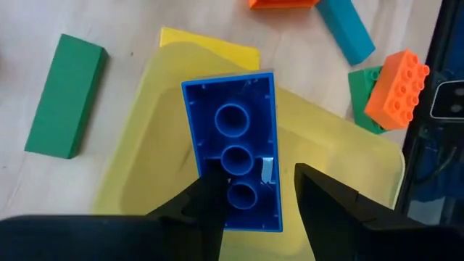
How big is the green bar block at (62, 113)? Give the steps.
True size ≈ 7.3 cm
Edges: (50, 155), (85, 42)
Size in the image = √((85 - 50)² + (155 - 42)²) = 118 px
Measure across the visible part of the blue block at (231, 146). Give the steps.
True size ≈ 6.0 cm
Edges: (227, 76), (237, 229)
Size in the image = √((237 - 227)² + (229 - 76)²) = 153 px
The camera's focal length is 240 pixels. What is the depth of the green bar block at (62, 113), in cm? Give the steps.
Depth = focal length · true size / size in the image = 240 · 7.3 / 118 = 14.8 cm
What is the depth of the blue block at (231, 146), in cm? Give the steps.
Depth = focal length · true size / size in the image = 240 · 6.0 / 153 = 9.4 cm
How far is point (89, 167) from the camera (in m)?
0.161
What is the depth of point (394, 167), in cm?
17.5
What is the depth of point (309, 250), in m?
0.222
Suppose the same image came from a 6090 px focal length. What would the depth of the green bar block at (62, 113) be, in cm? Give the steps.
Depth = focal length · true size / size in the image = 6090 · 7.3 / 118 = 376.8 cm
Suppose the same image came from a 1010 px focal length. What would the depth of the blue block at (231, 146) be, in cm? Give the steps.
Depth = focal length · true size / size in the image = 1010 · 6.0 / 153 = 39.6 cm
